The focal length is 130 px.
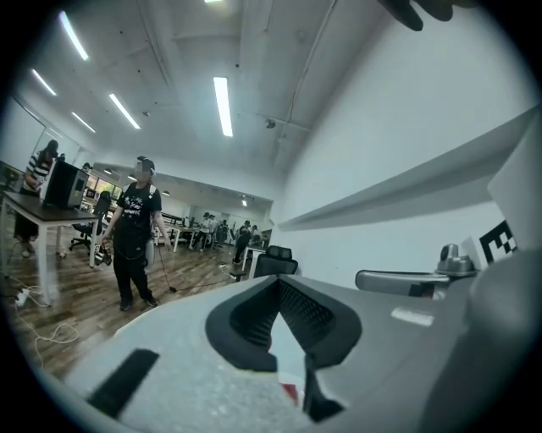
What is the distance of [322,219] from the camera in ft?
4.475

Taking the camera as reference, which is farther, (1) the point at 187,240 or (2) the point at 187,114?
(1) the point at 187,240

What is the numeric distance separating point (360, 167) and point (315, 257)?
0.974m

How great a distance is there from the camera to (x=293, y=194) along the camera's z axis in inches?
88.53

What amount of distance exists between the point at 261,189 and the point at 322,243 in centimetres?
243.2

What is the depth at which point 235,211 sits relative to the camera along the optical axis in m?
4.816

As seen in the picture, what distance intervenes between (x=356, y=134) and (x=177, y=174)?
158.88 inches

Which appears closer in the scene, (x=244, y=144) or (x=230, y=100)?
(x=230, y=100)

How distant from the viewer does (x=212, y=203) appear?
4666 millimetres

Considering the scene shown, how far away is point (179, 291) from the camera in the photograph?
1.450 meters

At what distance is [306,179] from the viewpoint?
1.736 meters

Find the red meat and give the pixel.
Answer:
(291, 392)

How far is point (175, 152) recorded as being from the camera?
9.977ft

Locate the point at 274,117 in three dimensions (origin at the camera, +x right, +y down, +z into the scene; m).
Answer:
(0.026, -1.747, 1.937)

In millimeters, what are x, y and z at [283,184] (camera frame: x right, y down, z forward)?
(271, -839, 3414)

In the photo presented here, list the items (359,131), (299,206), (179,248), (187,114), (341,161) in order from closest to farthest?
(359,131)
(341,161)
(299,206)
(187,114)
(179,248)

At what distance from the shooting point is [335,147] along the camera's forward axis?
1.062 metres

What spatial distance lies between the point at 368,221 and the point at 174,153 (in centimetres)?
466.7
